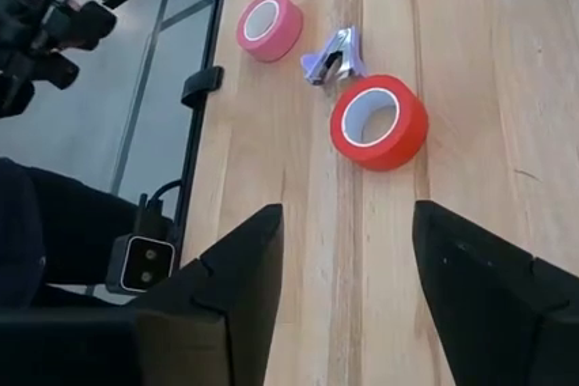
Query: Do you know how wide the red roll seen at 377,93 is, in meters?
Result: My estimate is 0.064 meters.
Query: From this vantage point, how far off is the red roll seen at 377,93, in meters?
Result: Its depth is about 0.292 meters.
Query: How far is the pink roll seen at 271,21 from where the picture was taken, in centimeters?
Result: It's 39.8 centimeters away.
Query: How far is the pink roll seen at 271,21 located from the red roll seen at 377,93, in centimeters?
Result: Best guess: 15.3 centimeters.
